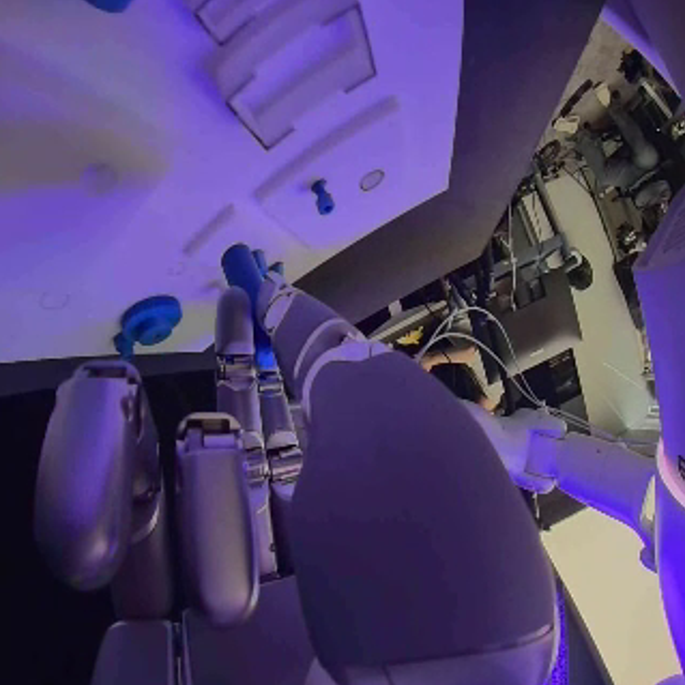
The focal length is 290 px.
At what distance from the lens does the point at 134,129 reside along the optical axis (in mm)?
108

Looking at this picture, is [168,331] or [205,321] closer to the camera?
[168,331]

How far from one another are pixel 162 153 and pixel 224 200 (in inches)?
2.37

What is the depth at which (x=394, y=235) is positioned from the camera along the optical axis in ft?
1.274

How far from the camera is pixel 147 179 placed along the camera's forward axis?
136 mm

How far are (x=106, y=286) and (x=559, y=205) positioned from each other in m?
3.377

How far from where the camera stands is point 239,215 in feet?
0.684

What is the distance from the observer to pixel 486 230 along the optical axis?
528 mm

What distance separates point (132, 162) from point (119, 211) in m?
0.032

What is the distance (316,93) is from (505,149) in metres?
0.261

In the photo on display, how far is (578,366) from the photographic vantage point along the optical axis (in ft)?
7.737

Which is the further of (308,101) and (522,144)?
(522,144)

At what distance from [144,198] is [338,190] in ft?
0.479

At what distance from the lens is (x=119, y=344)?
24.2 cm

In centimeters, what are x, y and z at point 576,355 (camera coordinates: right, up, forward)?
(234.0, -0.9, 236.0)

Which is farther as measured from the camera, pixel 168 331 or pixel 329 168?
pixel 168 331

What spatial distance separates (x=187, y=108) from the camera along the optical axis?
0.118m

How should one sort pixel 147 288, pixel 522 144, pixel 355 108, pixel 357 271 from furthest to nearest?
1. pixel 357 271
2. pixel 522 144
3. pixel 147 288
4. pixel 355 108

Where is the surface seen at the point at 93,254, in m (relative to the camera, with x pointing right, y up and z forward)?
(-0.165, 0.055, 0.149)

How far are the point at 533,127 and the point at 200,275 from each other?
36.9 centimetres

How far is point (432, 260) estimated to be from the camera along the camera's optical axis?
0.571 metres

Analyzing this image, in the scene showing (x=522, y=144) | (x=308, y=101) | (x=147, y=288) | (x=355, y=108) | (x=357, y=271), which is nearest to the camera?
(x=308, y=101)

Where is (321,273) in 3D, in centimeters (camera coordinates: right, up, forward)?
(-2.9, 7.7, 39.9)
